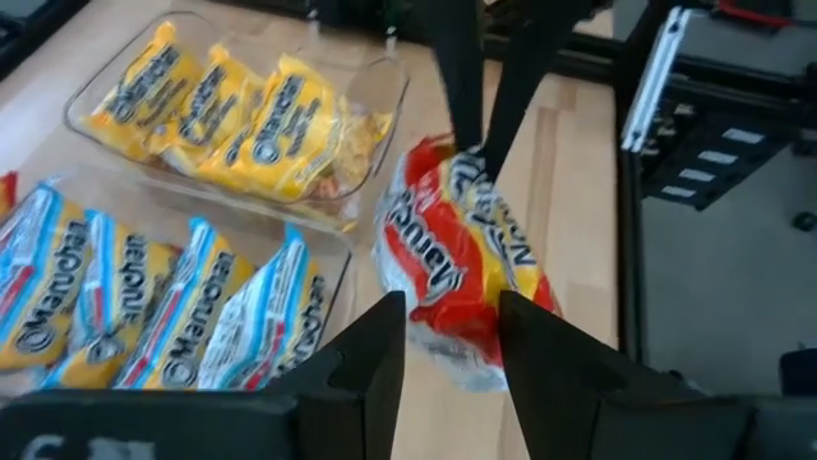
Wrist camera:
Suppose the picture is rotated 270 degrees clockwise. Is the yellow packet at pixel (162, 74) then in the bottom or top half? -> bottom
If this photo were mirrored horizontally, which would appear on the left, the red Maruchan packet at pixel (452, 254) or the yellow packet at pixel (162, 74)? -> the red Maruchan packet
